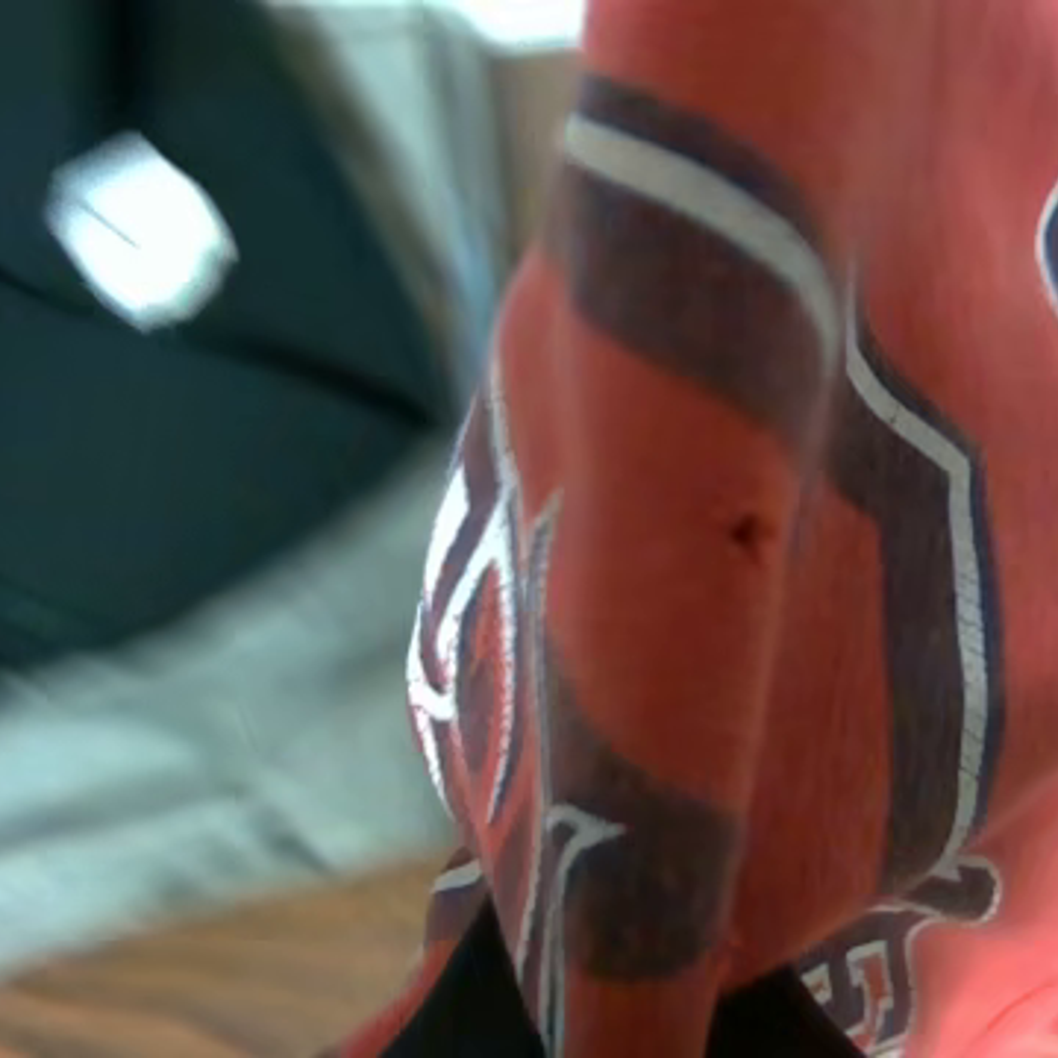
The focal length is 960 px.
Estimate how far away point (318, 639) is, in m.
0.276
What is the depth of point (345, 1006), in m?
0.244
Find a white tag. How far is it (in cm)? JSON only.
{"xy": [136, 224], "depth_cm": 32.3}
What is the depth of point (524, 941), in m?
0.066
